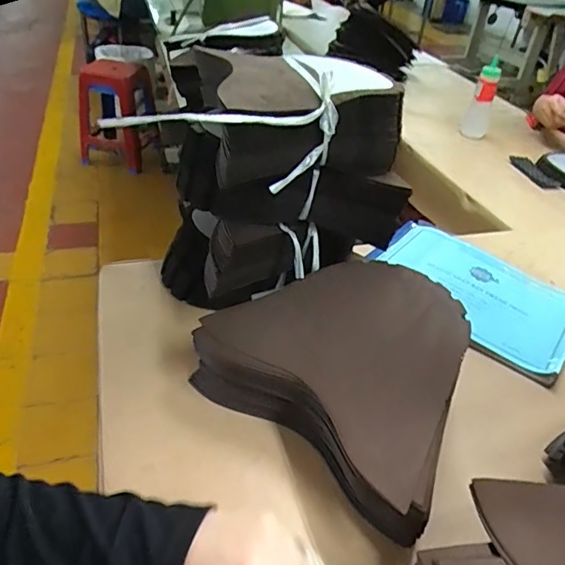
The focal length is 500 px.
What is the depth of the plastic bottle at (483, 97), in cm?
127.4
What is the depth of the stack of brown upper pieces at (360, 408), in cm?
52.2
